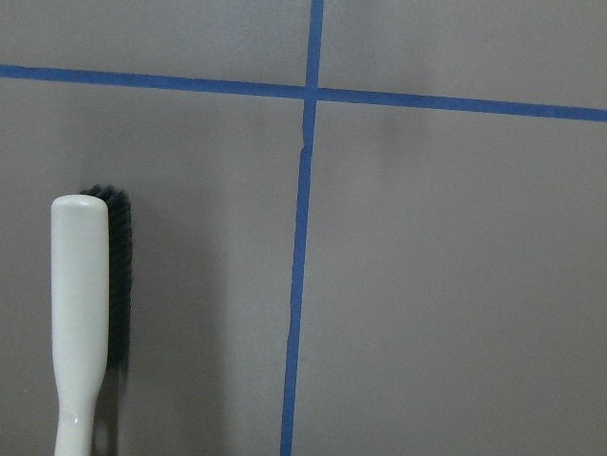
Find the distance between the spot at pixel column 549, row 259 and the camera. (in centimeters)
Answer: about 37.9 cm
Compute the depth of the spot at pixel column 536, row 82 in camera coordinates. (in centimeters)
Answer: about 36.4 cm
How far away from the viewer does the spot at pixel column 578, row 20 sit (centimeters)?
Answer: about 36.0 cm
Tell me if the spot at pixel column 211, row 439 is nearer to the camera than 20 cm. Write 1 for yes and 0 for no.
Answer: 0
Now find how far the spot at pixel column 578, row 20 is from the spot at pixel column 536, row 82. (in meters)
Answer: about 0.061 m
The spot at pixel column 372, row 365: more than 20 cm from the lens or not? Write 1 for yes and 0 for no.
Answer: 1
